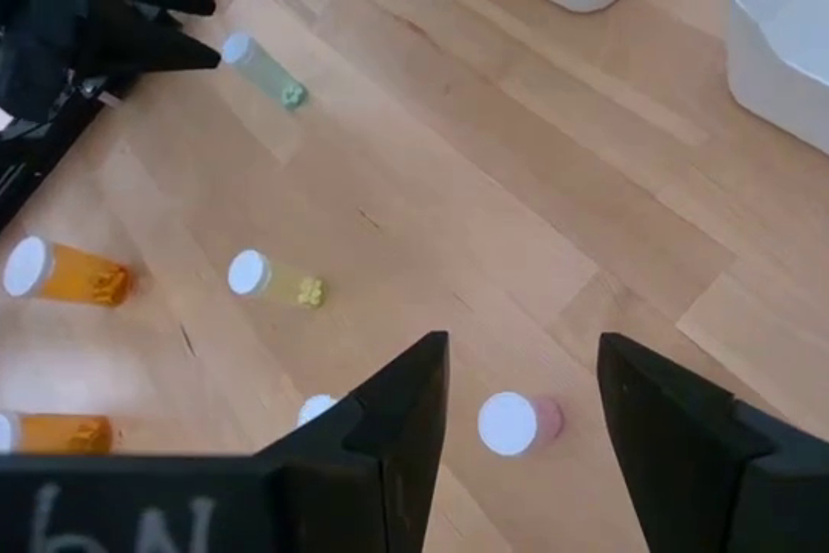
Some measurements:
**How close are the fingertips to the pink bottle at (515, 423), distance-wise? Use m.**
0.110 m

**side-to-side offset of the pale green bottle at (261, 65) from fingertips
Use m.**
Left: 0.164 m

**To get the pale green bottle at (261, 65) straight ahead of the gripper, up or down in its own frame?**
Up

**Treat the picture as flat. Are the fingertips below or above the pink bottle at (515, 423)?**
Above

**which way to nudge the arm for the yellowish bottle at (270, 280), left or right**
Left

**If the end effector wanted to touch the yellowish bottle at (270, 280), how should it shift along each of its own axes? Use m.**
Left: 0.128 m, then down: 0.049 m, then forward: 0.173 m

